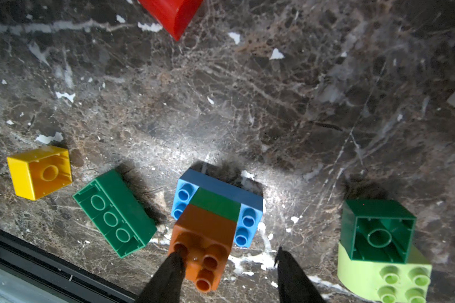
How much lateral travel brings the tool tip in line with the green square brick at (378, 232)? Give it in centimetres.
Maybe 9.7 centimetres to the right.
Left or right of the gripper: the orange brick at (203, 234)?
Pretty sure it's left.
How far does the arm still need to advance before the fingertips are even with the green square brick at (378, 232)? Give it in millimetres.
Something like 26 millimetres.
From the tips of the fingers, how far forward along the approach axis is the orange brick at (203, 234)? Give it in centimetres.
0.6 centimetres more.
